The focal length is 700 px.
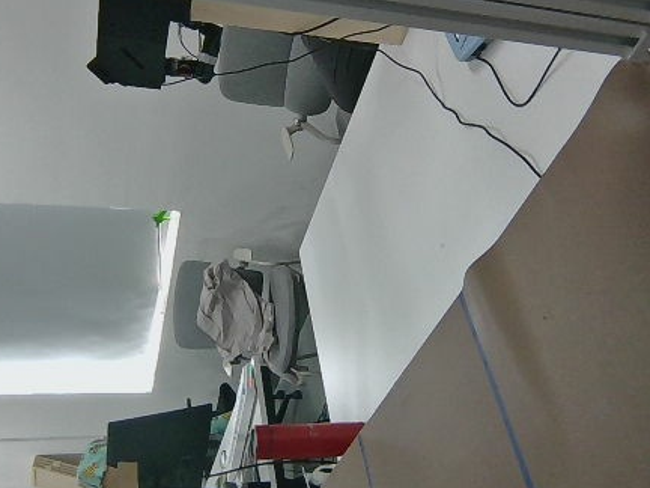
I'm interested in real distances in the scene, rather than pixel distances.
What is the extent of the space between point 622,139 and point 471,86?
0.47 metres

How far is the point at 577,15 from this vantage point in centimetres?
52.3

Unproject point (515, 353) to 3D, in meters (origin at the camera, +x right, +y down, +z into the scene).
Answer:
(0.201, 0.115, 0.750)

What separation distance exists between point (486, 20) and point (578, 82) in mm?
363

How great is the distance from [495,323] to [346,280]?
756 millimetres

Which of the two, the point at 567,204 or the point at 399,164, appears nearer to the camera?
the point at 567,204

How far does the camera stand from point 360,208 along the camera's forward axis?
1465 mm

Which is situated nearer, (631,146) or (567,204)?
(631,146)

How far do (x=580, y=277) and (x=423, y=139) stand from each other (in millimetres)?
591

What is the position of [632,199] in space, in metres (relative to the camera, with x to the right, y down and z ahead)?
(0.258, -0.038, 0.596)

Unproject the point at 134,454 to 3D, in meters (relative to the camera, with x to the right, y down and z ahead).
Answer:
(-0.581, 0.641, 2.119)

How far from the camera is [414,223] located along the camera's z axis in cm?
122.3

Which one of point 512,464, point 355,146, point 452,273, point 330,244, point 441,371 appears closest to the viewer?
point 512,464

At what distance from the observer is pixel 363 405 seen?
1406 mm

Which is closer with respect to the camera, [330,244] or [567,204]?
[567,204]

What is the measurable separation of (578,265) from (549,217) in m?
0.06

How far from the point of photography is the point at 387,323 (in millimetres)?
1311

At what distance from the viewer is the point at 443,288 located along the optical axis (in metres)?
1.12

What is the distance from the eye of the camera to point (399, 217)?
4.191ft

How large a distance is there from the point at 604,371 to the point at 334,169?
1.07 metres

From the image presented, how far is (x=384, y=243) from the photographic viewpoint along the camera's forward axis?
1340 mm

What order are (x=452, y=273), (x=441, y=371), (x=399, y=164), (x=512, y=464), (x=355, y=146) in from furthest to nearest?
(x=355, y=146), (x=399, y=164), (x=452, y=273), (x=441, y=371), (x=512, y=464)

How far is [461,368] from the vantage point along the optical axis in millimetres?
855
